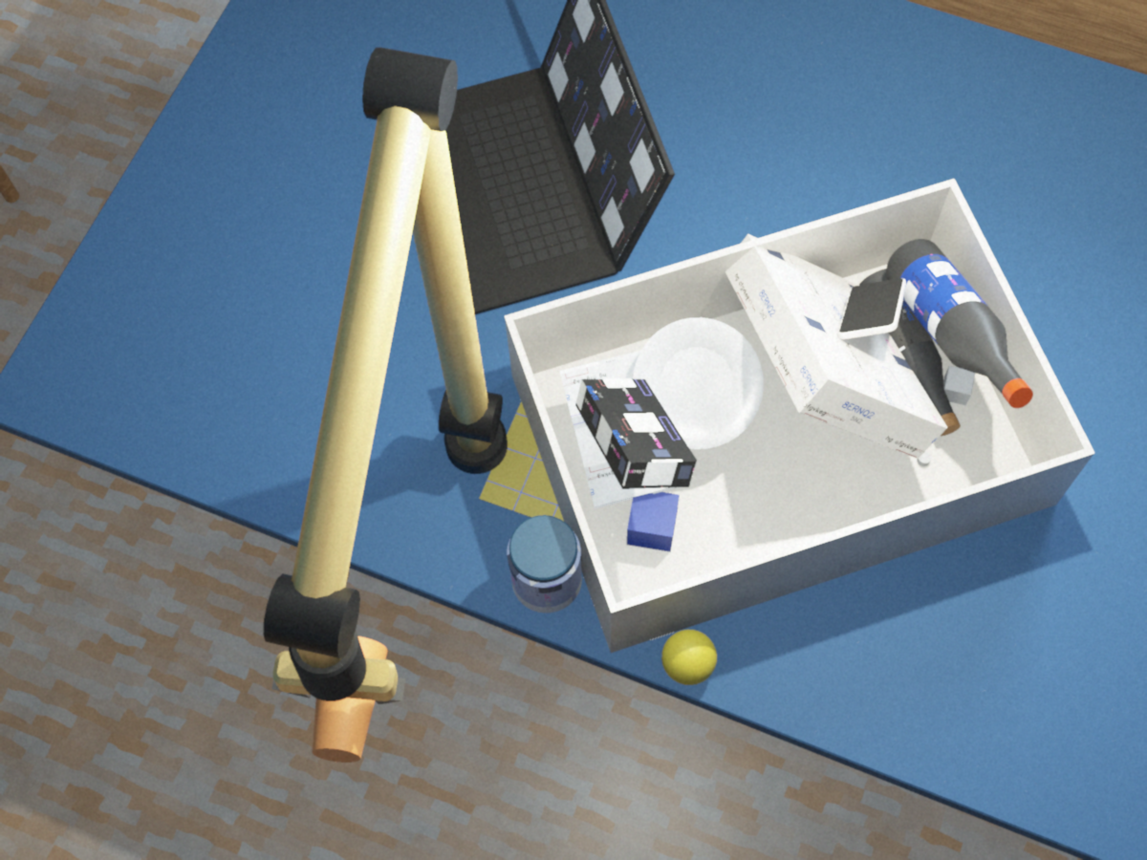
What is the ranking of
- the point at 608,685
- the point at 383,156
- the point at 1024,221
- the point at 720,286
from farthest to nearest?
1. the point at 608,685
2. the point at 1024,221
3. the point at 720,286
4. the point at 383,156

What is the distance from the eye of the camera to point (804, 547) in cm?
180.1

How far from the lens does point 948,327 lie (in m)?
1.89

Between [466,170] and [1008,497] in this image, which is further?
[466,170]

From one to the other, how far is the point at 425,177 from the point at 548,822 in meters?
1.37

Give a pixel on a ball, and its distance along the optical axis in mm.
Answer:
(689,657), 1858 mm

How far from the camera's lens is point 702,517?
199.5 centimetres

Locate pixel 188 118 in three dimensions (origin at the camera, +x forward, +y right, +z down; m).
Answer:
(2.258, -0.554, -0.448)

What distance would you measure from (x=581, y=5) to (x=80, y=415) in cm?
86.3

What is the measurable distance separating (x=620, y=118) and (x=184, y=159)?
0.64m

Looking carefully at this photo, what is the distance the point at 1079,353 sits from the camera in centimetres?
208.2

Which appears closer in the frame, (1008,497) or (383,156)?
(383,156)

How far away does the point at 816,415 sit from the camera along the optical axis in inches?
71.10

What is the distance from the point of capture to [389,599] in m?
2.64

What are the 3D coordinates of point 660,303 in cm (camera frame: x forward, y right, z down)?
(201.7, 11.1, -16.3)

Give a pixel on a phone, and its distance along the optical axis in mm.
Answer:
(872,309), 1918 mm

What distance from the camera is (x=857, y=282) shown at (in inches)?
83.75

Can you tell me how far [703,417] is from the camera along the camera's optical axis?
76.90 inches

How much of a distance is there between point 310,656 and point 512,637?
4.077 feet
